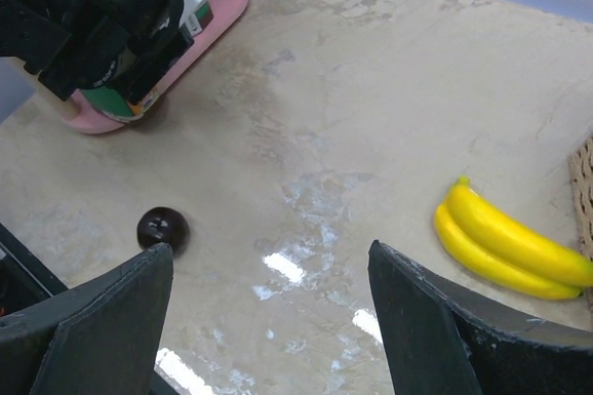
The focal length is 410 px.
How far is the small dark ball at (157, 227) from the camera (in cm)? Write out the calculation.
Actual size: about 6.1 cm
Opposite edges: (137, 224), (189, 234)
Size in the image = sqrt((189 - 137)^2 + (234 - 224)^2) = 53 px
Distance from the camera = focal length * actual size / size in the image = 410 * 6.1 / 53 = 47.2 cm
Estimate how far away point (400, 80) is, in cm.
56.6
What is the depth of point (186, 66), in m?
0.629
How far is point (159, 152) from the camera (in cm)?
58.5
